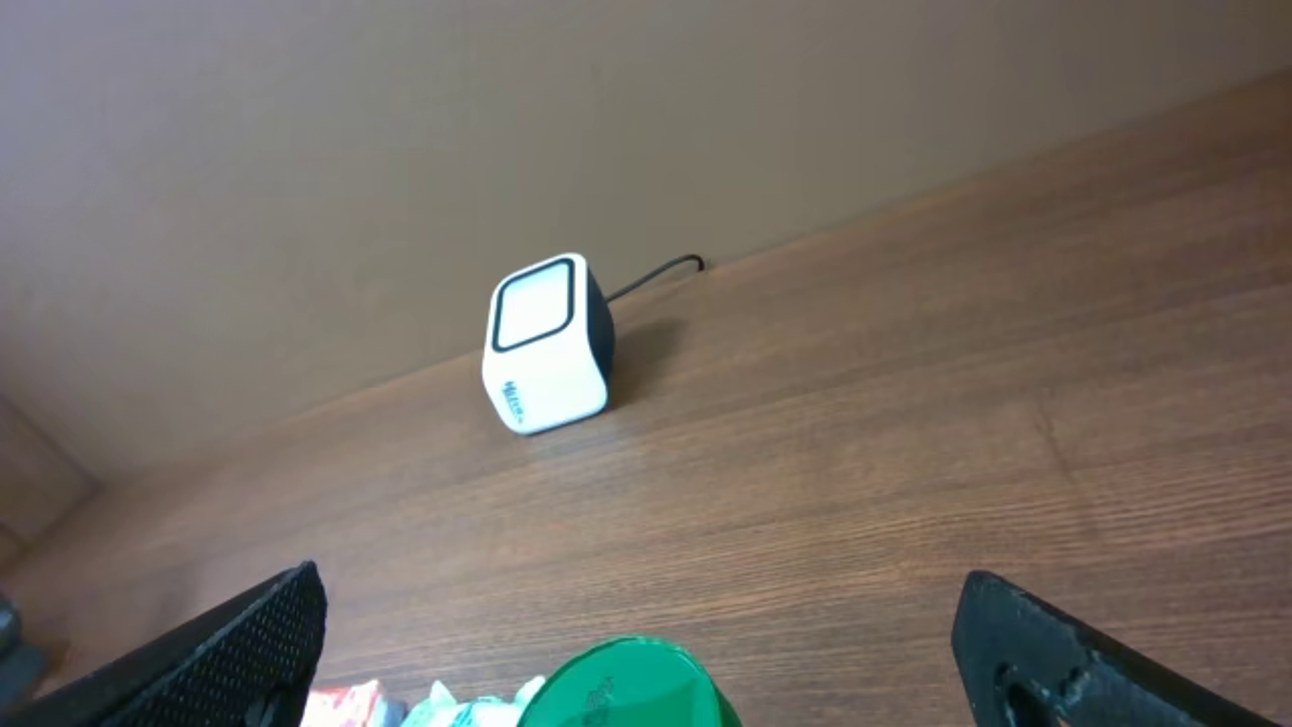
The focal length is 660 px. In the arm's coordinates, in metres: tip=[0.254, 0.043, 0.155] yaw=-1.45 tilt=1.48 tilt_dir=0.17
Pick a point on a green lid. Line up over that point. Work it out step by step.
Green lid: pixel (634, 685)
Going straight down, the gripper lands: below the image
Error right in the image ≈ -0.040 m
Error up in the image ≈ 0.050 m
Image right, in the arm's axes = (cos(yaw), sin(yaw)) = (cos(-1.45), sin(-1.45)) = (0.121, -0.993)
Image up, in the arm's axes = (-sin(yaw), cos(yaw)) = (0.993, 0.121)
Move = error right × image right + error up × image up = -0.040 × (0.121, -0.993) + 0.050 × (0.993, 0.121) = (0.045, 0.046) m
New position = tip + move = (0.254, 0.043) + (0.045, 0.046) = (0.299, 0.089) m
Length of the move = √(0.045² + 0.046²) = 0.064 m
Lined up to begin with (within 0.02 m)? 0.064 ≥ 0.02, so no
